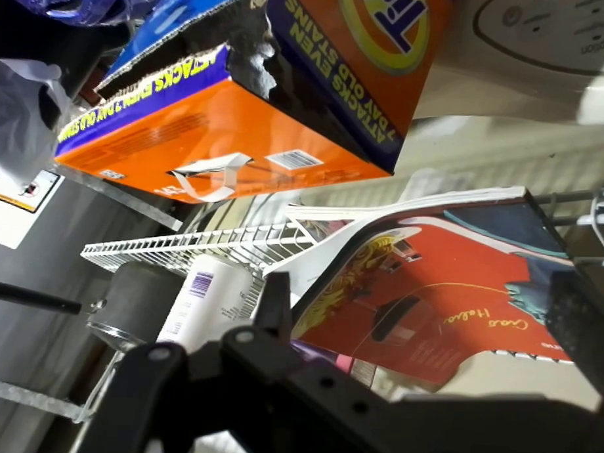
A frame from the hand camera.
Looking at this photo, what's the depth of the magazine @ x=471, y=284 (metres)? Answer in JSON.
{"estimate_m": 0.347}
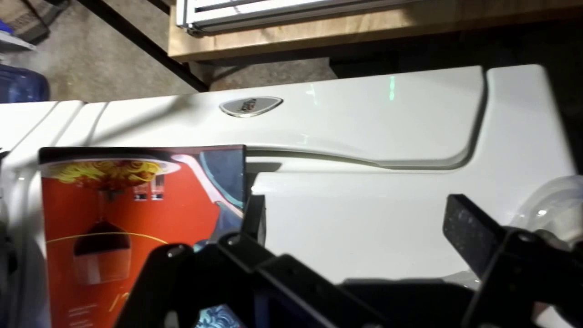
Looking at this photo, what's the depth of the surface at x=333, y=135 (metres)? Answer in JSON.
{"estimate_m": 0.387}
